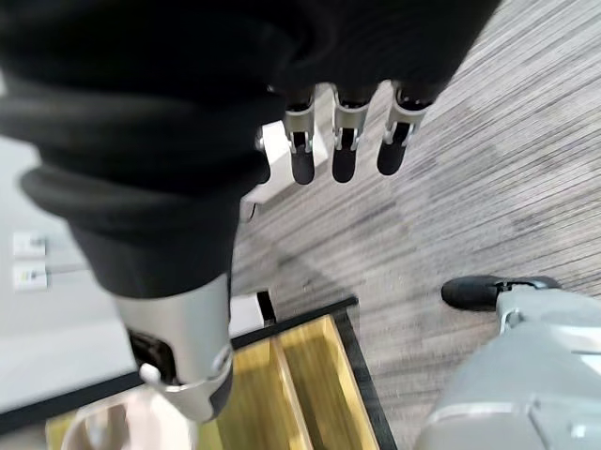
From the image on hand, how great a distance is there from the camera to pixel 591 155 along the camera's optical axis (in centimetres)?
44.8

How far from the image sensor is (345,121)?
0.473 feet

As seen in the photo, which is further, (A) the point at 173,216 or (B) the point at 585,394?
(B) the point at 585,394

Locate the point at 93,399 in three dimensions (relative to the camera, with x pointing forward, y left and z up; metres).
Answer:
(0.265, 0.174, -0.145)

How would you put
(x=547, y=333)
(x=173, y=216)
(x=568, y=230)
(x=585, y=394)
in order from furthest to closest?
(x=568, y=230) > (x=547, y=333) > (x=585, y=394) > (x=173, y=216)

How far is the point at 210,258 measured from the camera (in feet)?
0.199

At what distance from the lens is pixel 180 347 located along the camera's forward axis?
0.067 m

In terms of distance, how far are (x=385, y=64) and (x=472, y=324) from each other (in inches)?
23.48

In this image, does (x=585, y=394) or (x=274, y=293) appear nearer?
(x=585, y=394)

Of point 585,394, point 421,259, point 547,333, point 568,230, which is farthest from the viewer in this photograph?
point 421,259

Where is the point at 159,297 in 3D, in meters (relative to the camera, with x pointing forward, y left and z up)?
(0.058, 0.025, -0.011)

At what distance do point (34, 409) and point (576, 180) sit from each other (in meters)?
0.730

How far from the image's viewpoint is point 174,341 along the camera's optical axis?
6.5 cm

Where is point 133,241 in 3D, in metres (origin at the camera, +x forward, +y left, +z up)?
(0.051, 0.026, 0.000)

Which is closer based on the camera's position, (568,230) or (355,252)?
(568,230)

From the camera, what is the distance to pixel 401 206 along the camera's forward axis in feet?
2.008

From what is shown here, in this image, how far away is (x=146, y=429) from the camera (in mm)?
288

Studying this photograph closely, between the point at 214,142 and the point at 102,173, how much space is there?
0.058 feet

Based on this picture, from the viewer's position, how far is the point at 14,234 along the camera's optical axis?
90.9 centimetres

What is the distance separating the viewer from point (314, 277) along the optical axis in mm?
725

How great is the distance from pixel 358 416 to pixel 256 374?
0.239 meters

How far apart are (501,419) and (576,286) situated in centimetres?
49.8

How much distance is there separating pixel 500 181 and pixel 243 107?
1.983ft
